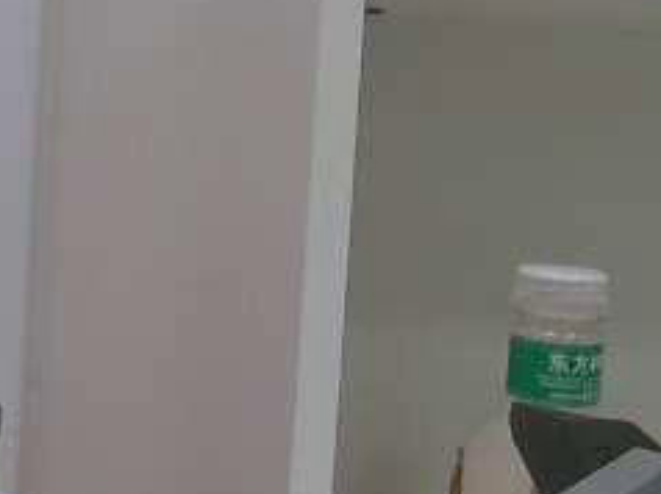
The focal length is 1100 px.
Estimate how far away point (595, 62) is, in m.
0.67
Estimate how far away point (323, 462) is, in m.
0.46
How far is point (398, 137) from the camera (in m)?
0.69
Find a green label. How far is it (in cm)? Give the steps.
Position in the image: (545, 373)
Edge pixels: (510, 368), (601, 378)
Size in the image = sqrt((601 - 510)**2 + (378 - 368)**2) = 92 px
Actual size ~ 3.9 cm
Distance = focal length * actual size / size in the image = 1100 * 3.9 / 92 = 46.6 cm
